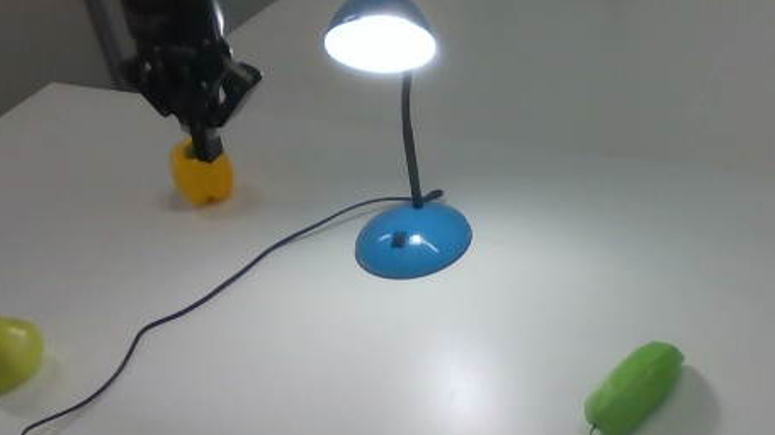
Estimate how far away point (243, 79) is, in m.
0.84
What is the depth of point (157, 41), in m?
0.81
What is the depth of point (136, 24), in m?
0.81
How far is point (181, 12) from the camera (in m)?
0.80
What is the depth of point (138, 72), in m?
0.87
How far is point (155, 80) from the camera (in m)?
0.88
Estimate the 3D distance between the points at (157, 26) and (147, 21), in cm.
0.9
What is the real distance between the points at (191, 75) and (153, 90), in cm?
5.9
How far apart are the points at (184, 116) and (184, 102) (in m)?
0.01
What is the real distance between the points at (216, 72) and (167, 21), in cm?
6.2
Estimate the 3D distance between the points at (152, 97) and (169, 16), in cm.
11.2
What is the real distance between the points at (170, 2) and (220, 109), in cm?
10.6
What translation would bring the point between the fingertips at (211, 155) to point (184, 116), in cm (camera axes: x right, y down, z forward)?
-1.4, -3.2, -3.5
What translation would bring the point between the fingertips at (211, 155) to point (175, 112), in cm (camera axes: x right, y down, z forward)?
-2.4, -3.6, -2.5
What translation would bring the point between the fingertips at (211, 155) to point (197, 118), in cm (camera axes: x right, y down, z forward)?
-0.1, -3.0, -4.0
